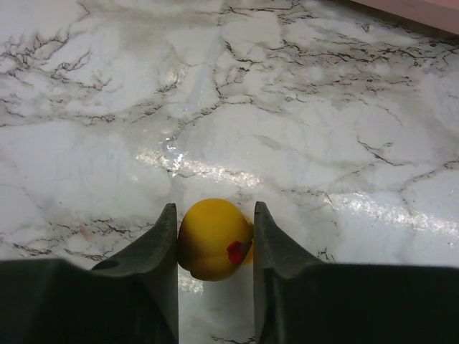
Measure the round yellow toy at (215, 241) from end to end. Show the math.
Real span ≈ 3.7 cm
Edges: (215, 198), (215, 280)
Span in the image = 280 − 198 = 82 px
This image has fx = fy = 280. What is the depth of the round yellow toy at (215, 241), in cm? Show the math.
Distance from the camera = focal length × real span / span in the image = 280 × 3.7 / 82 = 12.6 cm
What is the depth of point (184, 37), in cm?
20.3
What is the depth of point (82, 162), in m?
0.198
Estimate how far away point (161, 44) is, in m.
0.205
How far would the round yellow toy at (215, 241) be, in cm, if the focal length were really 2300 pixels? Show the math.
Distance from the camera = focal length × real span / span in the image = 2300 × 3.7 / 82 = 103.8 cm
